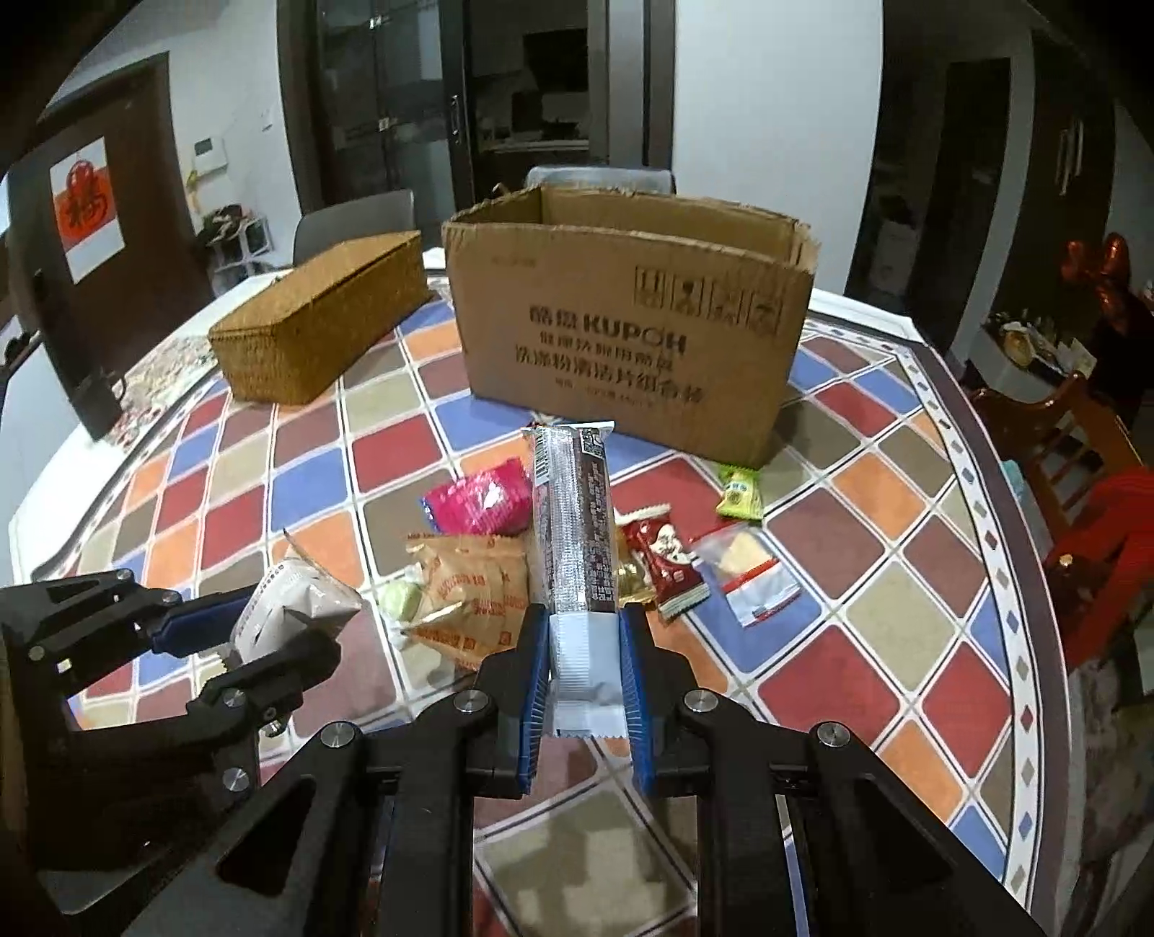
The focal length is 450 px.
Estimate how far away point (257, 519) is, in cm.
27.5
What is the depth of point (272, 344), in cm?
32.2
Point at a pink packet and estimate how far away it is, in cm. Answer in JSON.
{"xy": [479, 502], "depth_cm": 24.7}
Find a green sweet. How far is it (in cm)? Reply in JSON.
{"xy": [738, 492], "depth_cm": 26.8}
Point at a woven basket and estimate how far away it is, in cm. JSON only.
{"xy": [325, 326], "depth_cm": 36.2}
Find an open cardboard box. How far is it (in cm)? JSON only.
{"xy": [620, 354], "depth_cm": 26.8}
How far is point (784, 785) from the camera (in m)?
0.063
